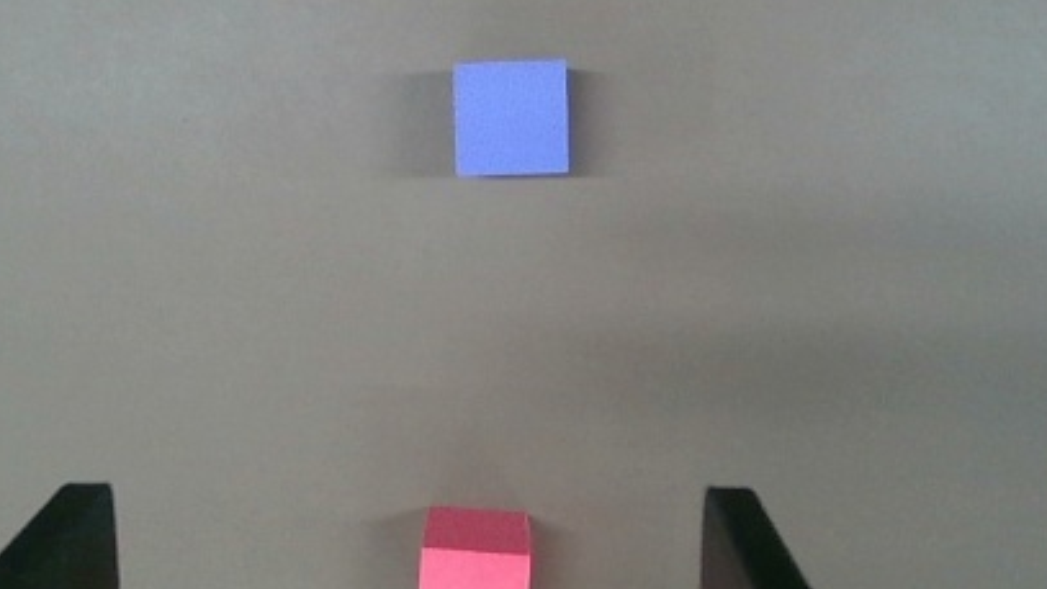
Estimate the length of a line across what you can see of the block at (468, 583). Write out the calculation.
Physical size ≈ 5.9 cm
Edge pixels: (419, 581), (527, 587)
Size in the image = √((527 - 419)² + (587 - 581)²) = 108 px
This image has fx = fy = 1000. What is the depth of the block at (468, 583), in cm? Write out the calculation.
Distance from the camera = focal length × physical size / size in the image = 1000 × 5.9 / 108 = 54.6 cm
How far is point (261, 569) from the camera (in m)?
0.61
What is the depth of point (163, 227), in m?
0.60
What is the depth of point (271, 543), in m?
0.61
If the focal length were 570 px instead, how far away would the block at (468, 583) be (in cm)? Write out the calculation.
Distance from the camera = focal length × physical size / size in the image = 570 × 5.9 / 108 = 31.1 cm
